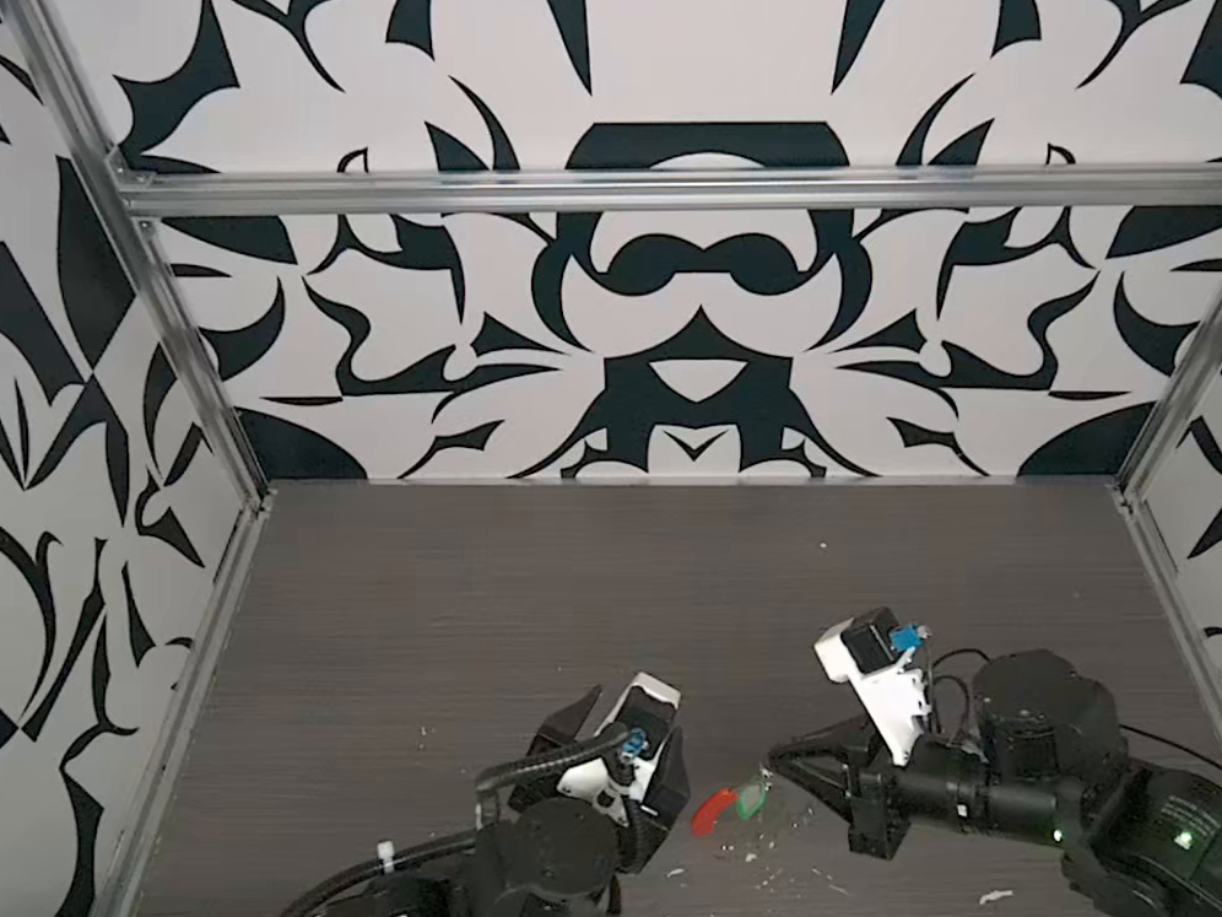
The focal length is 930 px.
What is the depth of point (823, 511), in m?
1.264
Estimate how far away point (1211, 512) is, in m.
1.113
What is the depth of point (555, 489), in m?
1.261
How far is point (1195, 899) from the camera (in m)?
0.468
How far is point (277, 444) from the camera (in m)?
1.228
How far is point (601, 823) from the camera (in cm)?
49.3
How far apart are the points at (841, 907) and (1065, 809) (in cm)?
42.5
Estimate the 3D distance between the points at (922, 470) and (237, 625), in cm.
90.0
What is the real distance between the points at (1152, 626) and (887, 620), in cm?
70.0
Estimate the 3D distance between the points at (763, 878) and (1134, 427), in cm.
77.1
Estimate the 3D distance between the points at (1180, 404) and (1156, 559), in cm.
20.1
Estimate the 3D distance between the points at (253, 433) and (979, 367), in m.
0.932
